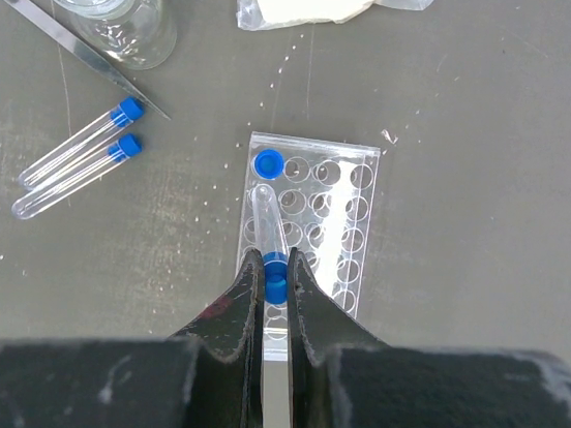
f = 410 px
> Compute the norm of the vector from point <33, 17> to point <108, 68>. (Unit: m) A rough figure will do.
0.05 m
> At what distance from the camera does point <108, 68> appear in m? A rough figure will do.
0.24 m
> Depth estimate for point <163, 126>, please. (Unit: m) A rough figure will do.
0.25 m
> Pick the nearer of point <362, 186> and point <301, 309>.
point <301, 309>
